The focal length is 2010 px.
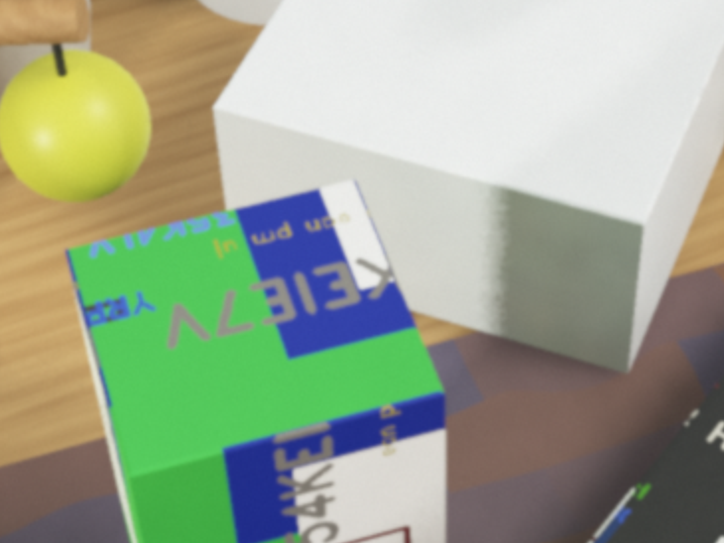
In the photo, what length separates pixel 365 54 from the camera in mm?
658

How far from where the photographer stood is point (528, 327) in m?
0.66

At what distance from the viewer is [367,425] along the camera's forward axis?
1.435 feet

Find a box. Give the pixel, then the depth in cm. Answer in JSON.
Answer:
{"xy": [278, 496], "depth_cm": 44.7}

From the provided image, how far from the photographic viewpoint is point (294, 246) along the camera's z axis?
46.6 centimetres

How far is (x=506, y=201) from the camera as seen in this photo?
622 mm

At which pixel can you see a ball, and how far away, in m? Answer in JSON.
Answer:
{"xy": [74, 127], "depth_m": 0.511}
